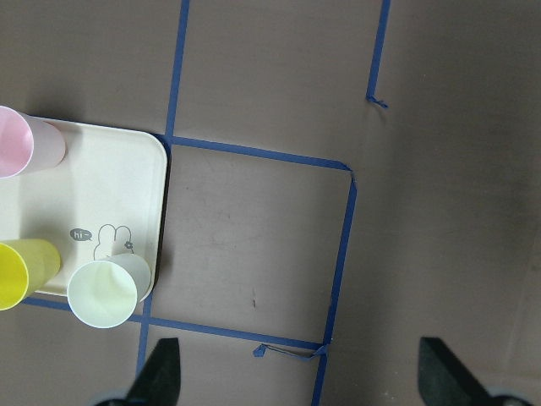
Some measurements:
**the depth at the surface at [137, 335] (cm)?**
Roughly 52.1 cm from the viewpoint.

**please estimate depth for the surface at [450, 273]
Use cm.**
About 50.4 cm.

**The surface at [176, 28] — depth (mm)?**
Depth: 479 mm.

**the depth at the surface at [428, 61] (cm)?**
I'd say 47.8 cm.

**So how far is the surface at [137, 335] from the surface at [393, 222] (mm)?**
Close to 367 mm.

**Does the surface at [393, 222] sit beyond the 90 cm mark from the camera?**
no

